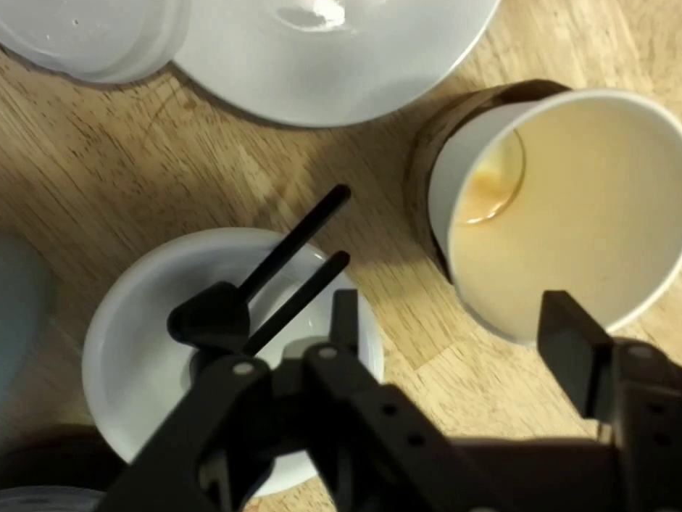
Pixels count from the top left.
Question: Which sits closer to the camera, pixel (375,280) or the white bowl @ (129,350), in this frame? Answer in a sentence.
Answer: It looks like the white bowl @ (129,350) is nearer.

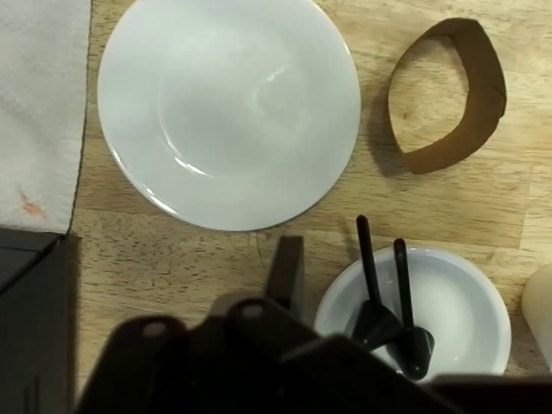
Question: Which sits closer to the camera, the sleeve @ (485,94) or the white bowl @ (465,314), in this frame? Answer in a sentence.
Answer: It looks like the sleeve is nearer.

